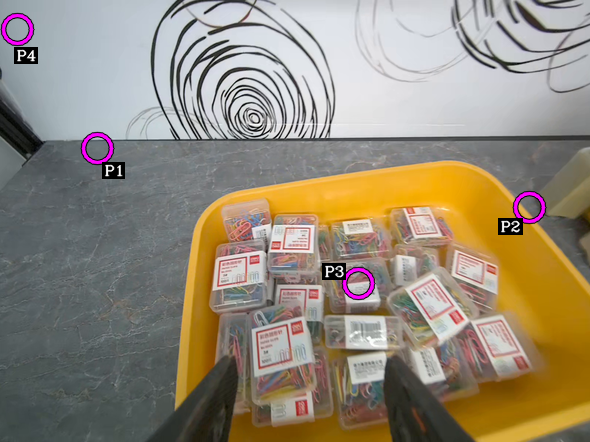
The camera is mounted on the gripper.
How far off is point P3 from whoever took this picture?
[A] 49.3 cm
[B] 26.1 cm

[B]

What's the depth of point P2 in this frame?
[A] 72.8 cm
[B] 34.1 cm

[B]

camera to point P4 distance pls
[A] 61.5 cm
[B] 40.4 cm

[B]

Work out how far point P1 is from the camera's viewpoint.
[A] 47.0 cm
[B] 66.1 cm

[A]

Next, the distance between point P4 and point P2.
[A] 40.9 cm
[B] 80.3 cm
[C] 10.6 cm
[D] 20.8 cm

[B]

